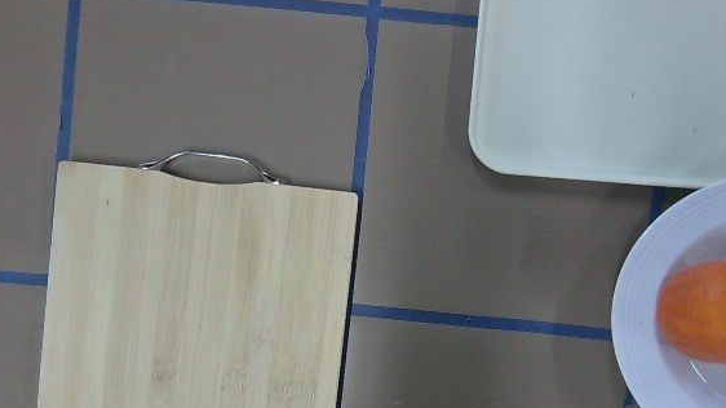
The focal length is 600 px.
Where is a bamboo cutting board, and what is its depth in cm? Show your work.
Position in the image: (197, 295)
Opposite edges: (42, 361), (337, 388)
Apparent size = √((337 - 42)² + (388 - 361)²) = 296 px
True size ≈ 23.7 cm
Depth = focal length · true size / apparent size = 600 · 23.7 / 296 = 48.0 cm
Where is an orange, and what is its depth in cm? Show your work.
Position in the image: (713, 304)
Opposite edges: (713, 261), (713, 362)
Apparent size = 362 - 261 = 101 px
True size ≈ 7.6 cm
Depth = focal length · true size / apparent size = 600 · 7.6 / 101 = 45.1 cm
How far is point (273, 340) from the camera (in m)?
0.476
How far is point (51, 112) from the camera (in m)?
0.483
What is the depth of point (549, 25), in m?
0.470
